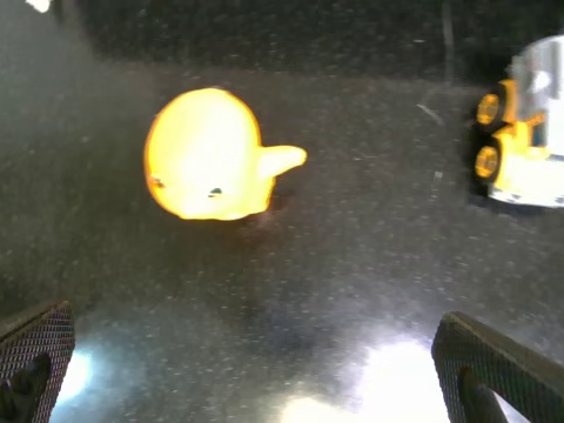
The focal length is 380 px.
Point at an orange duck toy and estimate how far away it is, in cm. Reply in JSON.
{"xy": [214, 155], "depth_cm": 18.5}
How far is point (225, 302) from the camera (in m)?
0.298
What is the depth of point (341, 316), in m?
0.283
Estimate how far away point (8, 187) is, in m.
0.348
